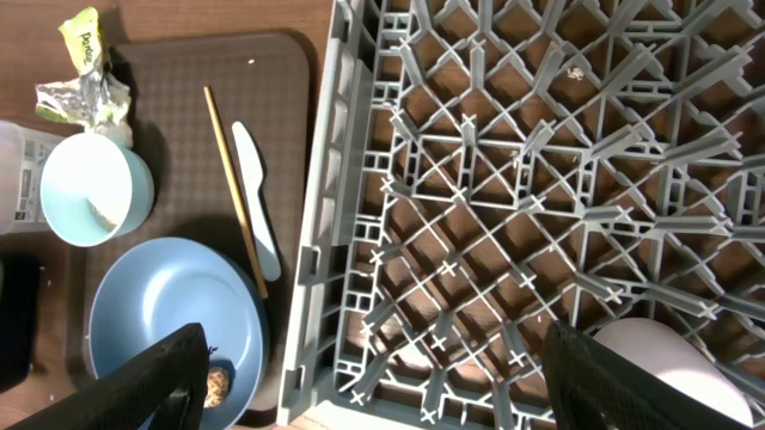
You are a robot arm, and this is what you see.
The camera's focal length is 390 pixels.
gap between jaw tips and the dark brown serving tray at column 251, row 66 in inches? A rough figure will do. Leave out the unit. -> 16
Compute the distance from the fingertips to the blue plate at column 171, row 286. Report lengths in inches. A rough figure will do. Leave out the unit. -> 16
